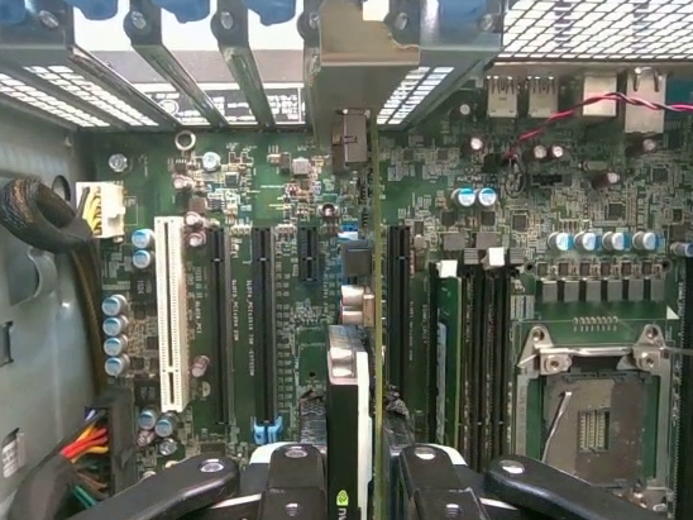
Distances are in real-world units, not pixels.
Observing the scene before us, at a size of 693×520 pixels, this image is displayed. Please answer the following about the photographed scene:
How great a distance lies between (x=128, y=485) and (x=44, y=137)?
15.3 centimetres

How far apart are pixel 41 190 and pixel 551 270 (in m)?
0.218

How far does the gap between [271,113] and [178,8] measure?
0.298 ft

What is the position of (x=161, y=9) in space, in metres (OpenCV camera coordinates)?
(-0.043, -0.058, 0.113)

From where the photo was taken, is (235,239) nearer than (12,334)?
No

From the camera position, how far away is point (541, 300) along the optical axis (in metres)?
0.235

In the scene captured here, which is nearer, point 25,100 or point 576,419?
point 25,100

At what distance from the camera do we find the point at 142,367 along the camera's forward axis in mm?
226

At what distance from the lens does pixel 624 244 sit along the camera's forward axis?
0.760 ft

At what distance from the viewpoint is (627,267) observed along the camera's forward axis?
240mm

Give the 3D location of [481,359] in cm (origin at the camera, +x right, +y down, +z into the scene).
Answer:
(6.3, 4.7, 23.6)

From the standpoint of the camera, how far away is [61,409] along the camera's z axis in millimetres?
200

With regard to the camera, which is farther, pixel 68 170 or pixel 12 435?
pixel 68 170

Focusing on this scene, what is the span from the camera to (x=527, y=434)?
24.1 centimetres

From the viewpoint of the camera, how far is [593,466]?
245 mm

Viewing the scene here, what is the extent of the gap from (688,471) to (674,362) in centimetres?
5.5

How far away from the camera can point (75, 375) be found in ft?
0.693
